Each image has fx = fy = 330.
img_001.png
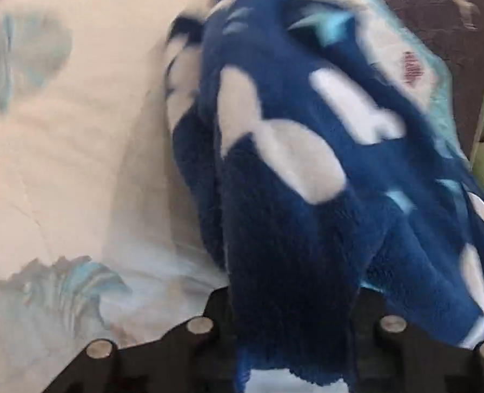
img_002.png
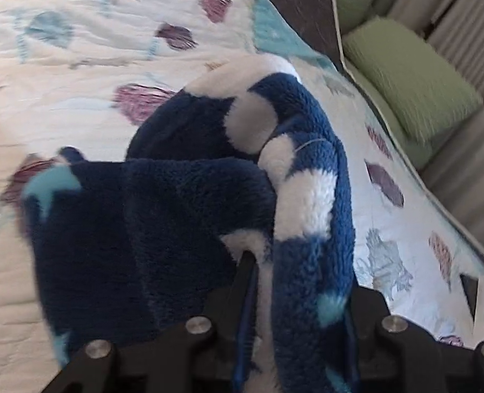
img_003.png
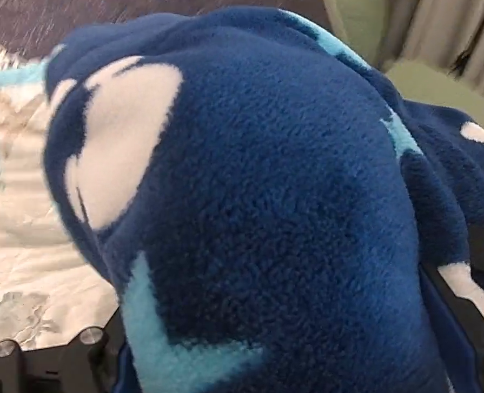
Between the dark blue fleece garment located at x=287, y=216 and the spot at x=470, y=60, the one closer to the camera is the dark blue fleece garment located at x=287, y=216.
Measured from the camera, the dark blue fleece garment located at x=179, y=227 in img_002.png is 13.3 cm away.
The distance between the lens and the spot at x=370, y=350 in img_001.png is 6.8 cm.
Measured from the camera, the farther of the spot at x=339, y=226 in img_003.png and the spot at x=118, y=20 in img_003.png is the spot at x=118, y=20 in img_003.png.
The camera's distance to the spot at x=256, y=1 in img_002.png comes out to 79.2 cm.
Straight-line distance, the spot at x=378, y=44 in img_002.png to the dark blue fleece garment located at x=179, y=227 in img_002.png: 118.5 cm.
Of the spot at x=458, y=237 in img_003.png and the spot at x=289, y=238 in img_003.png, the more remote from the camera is the spot at x=458, y=237 in img_003.png.
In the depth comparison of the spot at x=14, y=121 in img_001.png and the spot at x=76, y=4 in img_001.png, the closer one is the spot at x=14, y=121 in img_001.png.
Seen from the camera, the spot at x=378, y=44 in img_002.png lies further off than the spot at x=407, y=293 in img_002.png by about 66.5 cm.
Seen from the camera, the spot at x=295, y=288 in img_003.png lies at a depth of 6.9 cm.
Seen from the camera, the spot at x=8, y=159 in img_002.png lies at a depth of 28.7 cm.
